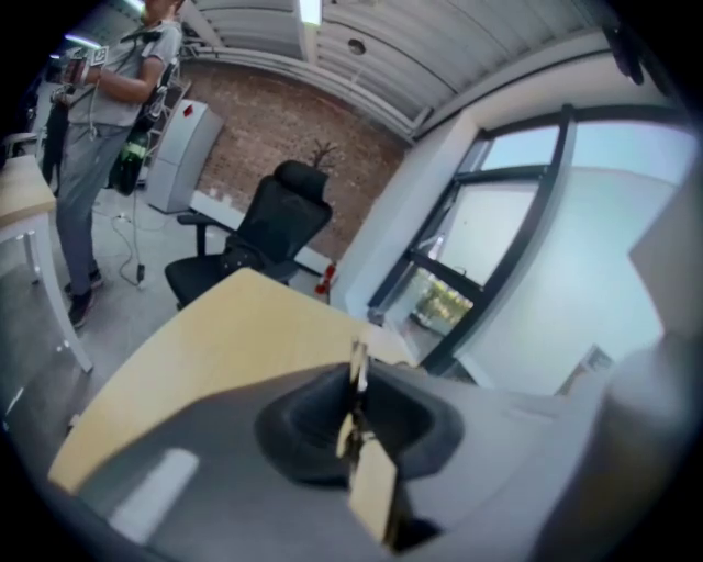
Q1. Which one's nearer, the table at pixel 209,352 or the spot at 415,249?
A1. The table at pixel 209,352

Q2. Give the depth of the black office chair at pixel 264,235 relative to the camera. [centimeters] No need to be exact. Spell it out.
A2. Ninety centimetres

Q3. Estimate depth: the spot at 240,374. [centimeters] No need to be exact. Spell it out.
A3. Twenty centimetres

